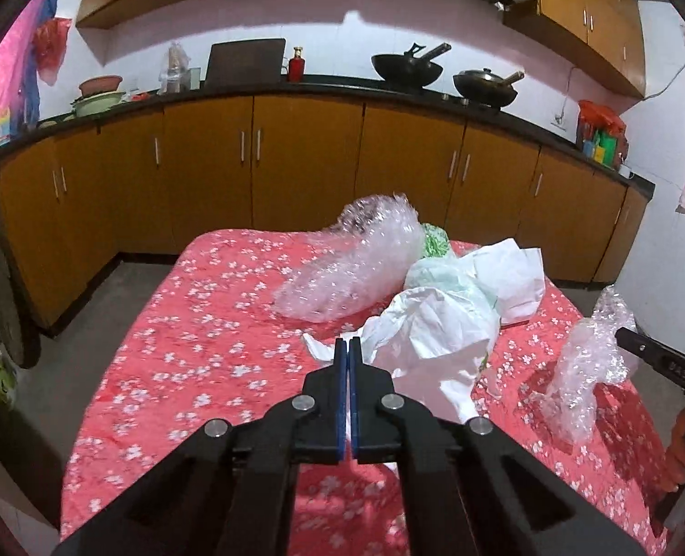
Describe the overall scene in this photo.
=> This is a kitchen with a curved run of wooden cabinets and a counter holding pans, bowls and other items. In front is a table covered with a floral cloth, with crumpled plastic bags and wrapping lying on it. Dark gripper jaws reach in from the bottom edge, and part of another gripper and a hand show at the right.
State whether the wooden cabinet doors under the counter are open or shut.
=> Shut
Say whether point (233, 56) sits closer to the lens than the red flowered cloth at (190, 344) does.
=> nope
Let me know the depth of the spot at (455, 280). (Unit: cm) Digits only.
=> 20.0
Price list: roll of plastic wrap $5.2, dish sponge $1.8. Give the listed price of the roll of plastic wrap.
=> $5.2
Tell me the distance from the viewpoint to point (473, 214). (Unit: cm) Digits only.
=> 103.9
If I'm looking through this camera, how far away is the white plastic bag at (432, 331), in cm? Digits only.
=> 14.9
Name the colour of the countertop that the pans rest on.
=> The countertop is black.
